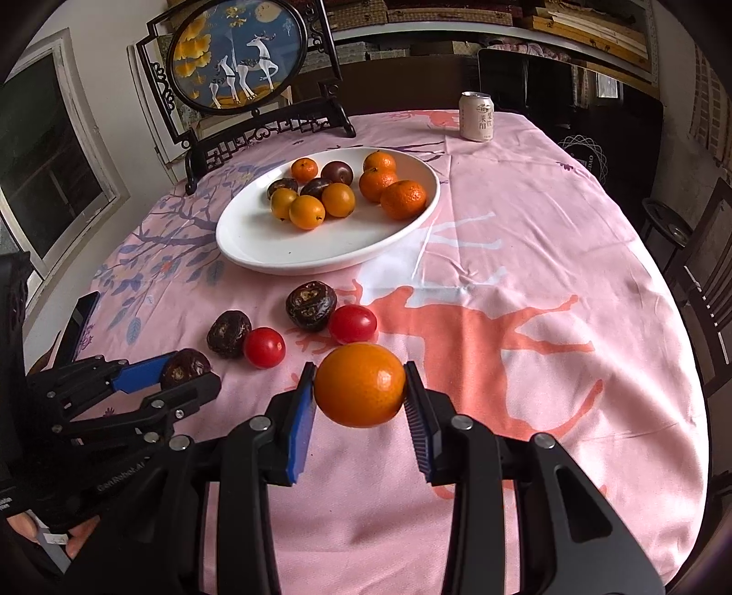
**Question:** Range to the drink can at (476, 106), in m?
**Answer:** The depth is 0.374 metres.

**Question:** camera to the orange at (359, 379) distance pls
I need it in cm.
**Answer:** Estimated at 9.7 centimetres.

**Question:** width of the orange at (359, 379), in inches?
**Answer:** About 1.3 inches across.

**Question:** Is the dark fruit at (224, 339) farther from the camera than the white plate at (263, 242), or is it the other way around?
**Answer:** The white plate is farther.

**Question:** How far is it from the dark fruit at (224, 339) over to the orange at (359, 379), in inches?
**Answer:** Best guess: 5.9 inches.

